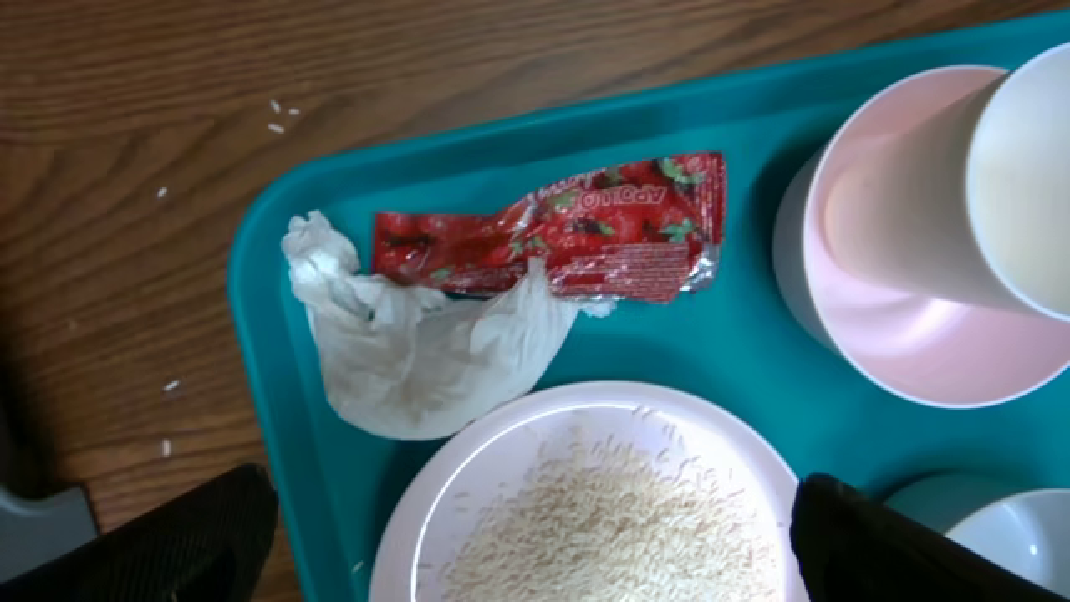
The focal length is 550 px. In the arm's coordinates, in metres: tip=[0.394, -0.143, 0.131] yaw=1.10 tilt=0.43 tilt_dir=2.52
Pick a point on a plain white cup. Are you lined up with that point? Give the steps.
Plain white cup: pixel (948, 206)
Spot straight below the gripper: (514, 383)
Offset right in the image ~ 0.118 m
Offset up in the image ~ 0.059 m
Image right, in the arm's axes = (cos(yaw), sin(yaw)) = (cos(1.10), sin(1.10)) = (0.454, 0.891)
Image up, in the arm's axes = (-sin(yaw), cos(yaw)) = (-0.891, 0.454)
Move = offset right * image right + offset up * image up = 0.118 * (0.454, 0.891) + 0.059 * (-0.891, 0.454) = (0.001, 0.132) m
Goal = tip + move = (0.394, -0.143) + (0.001, 0.132) = (0.395, -0.011) m
Length of the move = sqrt(0.001**2 + 0.132**2) = 0.132 m
Lined up (within 0.02 m)? 0.132 >= 0.02, so no
